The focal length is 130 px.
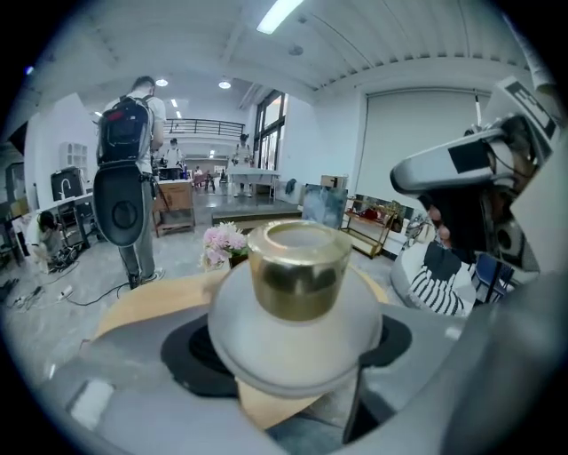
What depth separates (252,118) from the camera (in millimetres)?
4651

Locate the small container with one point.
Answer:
[297, 333]

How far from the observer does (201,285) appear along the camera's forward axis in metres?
0.38

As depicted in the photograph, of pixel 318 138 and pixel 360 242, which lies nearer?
pixel 360 242

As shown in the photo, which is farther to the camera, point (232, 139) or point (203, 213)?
point (232, 139)

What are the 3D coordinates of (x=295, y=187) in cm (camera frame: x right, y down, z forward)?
(17.8, -94.6, 290.2)

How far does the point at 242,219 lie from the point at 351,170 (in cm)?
187.9

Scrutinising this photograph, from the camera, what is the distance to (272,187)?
3401mm

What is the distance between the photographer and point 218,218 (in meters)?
1.88

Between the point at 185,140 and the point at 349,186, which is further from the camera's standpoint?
the point at 185,140

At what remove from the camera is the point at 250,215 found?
2114 millimetres

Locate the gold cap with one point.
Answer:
(299, 267)

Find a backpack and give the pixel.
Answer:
(131, 134)

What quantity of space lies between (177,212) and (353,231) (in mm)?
2737

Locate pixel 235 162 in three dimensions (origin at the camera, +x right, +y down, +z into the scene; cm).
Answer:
(-125.5, -166.7, 295.1)

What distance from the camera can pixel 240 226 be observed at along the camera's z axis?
6.172 feet

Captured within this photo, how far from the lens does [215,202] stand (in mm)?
2449

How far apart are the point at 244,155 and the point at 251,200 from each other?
1188mm

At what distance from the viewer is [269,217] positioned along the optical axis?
2.29 m

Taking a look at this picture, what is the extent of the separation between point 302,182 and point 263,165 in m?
2.58
